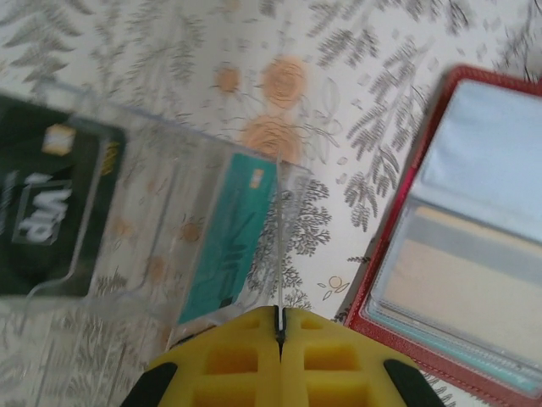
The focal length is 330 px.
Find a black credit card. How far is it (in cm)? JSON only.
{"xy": [53, 150], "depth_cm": 14.1}
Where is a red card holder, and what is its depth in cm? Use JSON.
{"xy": [456, 373], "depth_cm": 17.2}
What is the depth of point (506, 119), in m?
0.156
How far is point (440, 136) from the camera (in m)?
0.169
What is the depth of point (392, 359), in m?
0.064
